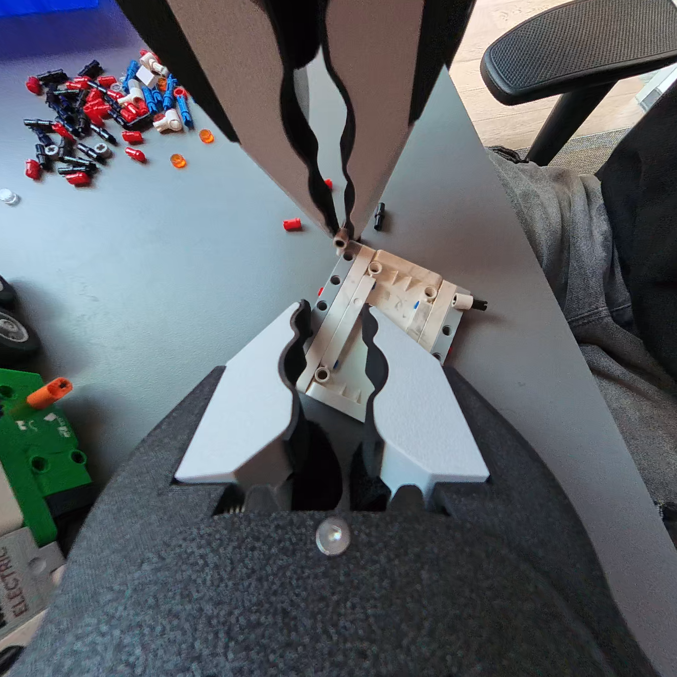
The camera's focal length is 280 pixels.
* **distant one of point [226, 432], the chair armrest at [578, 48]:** The chair armrest at [578, 48]
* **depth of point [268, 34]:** 7.6 centimeters
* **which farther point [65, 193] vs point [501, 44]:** Point [501, 44]
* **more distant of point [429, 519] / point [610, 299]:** Point [610, 299]
